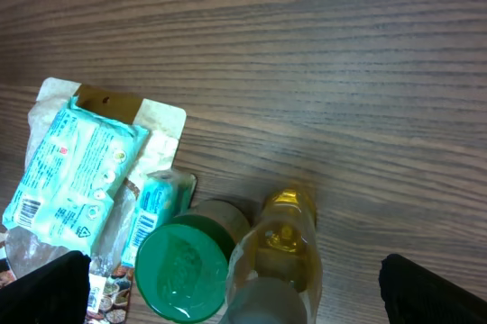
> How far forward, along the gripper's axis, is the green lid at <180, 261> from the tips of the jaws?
0.069 meters
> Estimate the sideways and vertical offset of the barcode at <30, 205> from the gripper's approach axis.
0.175 meters to the left, 0.062 meters down
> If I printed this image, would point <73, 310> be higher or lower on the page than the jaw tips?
lower
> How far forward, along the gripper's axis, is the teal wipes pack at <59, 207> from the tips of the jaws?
0.133 meters
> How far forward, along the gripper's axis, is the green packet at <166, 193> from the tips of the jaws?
0.116 meters
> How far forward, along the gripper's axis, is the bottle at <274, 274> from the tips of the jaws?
0.014 meters
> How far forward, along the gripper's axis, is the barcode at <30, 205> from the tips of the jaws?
0.129 meters
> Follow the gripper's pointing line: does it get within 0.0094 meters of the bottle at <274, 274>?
no
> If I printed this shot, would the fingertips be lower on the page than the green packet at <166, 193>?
yes
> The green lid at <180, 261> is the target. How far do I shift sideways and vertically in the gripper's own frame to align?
0.038 meters to the left, 0.063 meters down
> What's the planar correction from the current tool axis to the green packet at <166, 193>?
0.056 meters to the left, 0.041 meters down
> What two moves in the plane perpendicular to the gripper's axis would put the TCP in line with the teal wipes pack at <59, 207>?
0.153 meters to the left, 0.066 meters down
